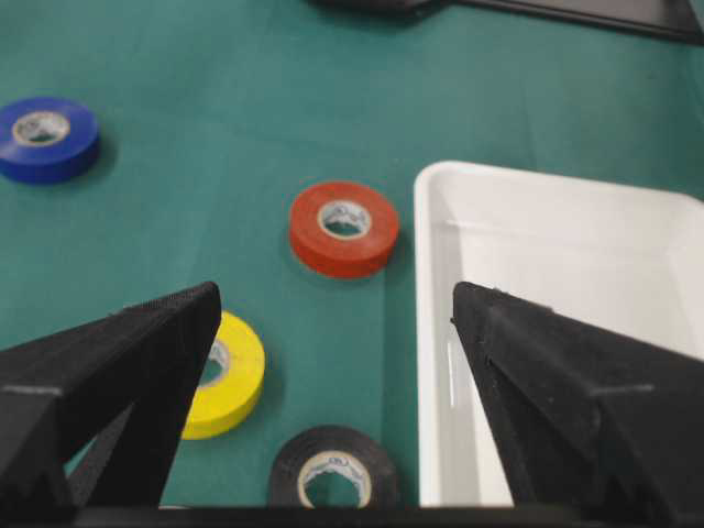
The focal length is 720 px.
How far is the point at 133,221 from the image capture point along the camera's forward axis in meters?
0.46

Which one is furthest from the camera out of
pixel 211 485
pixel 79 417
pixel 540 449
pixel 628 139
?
pixel 628 139

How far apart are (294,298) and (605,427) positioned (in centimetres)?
36.4

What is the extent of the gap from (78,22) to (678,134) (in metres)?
0.52

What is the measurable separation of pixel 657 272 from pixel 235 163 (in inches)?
12.21

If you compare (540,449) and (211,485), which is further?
(211,485)

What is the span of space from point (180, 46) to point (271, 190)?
0.18 meters

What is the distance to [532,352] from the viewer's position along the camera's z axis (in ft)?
0.35

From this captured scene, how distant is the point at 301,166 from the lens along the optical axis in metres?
0.52

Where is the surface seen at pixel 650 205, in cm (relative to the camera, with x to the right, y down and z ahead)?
(20.9, -4.8, 49.5)

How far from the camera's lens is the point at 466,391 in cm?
41.6

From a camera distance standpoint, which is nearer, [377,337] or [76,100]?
[377,337]

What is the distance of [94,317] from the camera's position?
0.41 m

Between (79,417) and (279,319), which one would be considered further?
(279,319)

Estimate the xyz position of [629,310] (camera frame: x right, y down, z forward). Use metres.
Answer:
(0.188, 0.025, 0.477)

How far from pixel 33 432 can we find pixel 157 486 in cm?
4.5

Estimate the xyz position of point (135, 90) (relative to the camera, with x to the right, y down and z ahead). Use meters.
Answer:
(-0.164, -0.141, 0.548)

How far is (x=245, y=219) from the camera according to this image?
1.569 feet

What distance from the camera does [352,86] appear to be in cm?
59.6

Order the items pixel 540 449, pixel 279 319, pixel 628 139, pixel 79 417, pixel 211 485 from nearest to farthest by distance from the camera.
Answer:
pixel 79 417 < pixel 540 449 < pixel 211 485 < pixel 279 319 < pixel 628 139

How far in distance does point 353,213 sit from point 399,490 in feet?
0.62

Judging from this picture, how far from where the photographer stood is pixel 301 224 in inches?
18.04

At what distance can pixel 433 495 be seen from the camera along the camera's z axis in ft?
1.09
